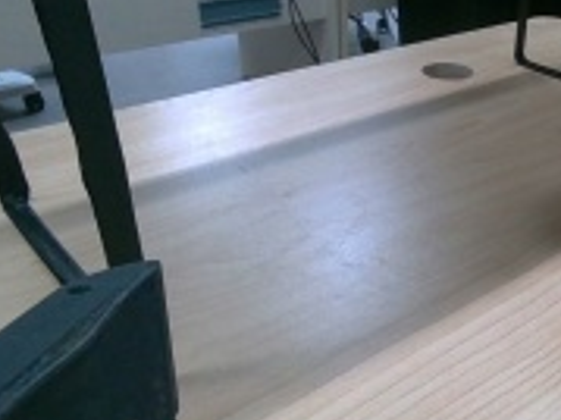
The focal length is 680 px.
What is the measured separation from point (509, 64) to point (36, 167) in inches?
19.85

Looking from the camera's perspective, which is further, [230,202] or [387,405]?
[230,202]

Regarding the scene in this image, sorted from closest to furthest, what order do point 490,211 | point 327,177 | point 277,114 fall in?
point 490,211 → point 327,177 → point 277,114

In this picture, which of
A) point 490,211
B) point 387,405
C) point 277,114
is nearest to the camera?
point 387,405

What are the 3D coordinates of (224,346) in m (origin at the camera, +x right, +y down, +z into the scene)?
(-0.027, 0.070, 0.362)

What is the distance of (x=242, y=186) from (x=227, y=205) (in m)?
0.030

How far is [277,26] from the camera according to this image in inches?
80.44

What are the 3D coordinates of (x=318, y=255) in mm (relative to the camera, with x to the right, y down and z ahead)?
(25, 29, 433)

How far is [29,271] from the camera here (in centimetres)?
44.1

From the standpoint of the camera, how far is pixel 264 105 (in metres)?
0.672

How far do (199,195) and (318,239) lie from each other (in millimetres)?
107

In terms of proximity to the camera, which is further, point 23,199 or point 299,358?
point 23,199

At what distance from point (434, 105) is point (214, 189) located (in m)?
0.253

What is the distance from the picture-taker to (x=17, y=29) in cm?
163.1

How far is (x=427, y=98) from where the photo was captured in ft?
2.215

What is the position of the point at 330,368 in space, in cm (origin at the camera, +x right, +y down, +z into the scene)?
(2.5, 7.9, 33.9)

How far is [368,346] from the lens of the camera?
35.1 centimetres

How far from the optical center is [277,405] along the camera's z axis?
1.050 feet

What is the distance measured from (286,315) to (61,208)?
20.5cm

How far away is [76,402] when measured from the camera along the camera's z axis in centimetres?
7.5

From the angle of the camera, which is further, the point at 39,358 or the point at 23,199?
the point at 23,199

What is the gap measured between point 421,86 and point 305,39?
52.12 inches

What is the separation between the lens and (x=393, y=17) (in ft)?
6.791
